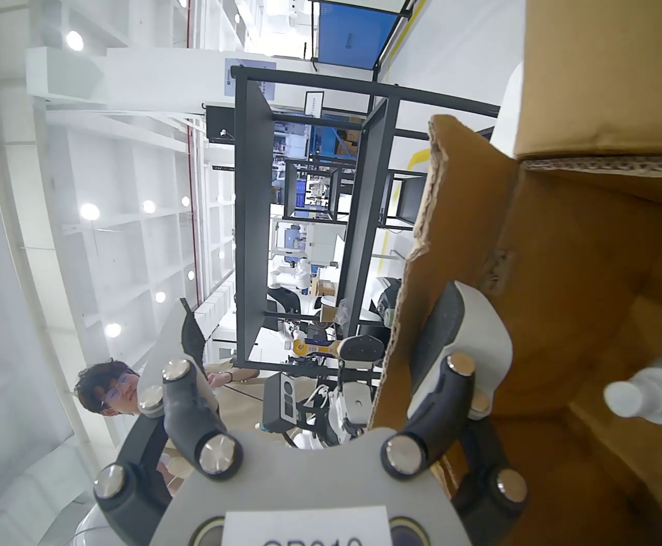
What depth would a depth sensor at the camera report for point (188, 382)?
A. 7.4 centimetres B. 14.1 centimetres C. 3.9 centimetres
=> A
Is point (111, 93) more remote from the camera than point (327, 467)?
A. Yes B. No
=> A
What's the depth of point (489, 428) in this frame?
A. 4.7 centimetres B. 12.6 centimetres C. 20.5 centimetres D. 7.7 centimetres
=> D
What depth would a depth sensor at the camera report for point (437, 377)?
A. 7.5 centimetres B. 19.3 centimetres C. 12.0 centimetres
=> A
Estimate the true distance between point (327, 467) and point (188, 382).
A. 4.6 centimetres B. 8.3 centimetres
=> A
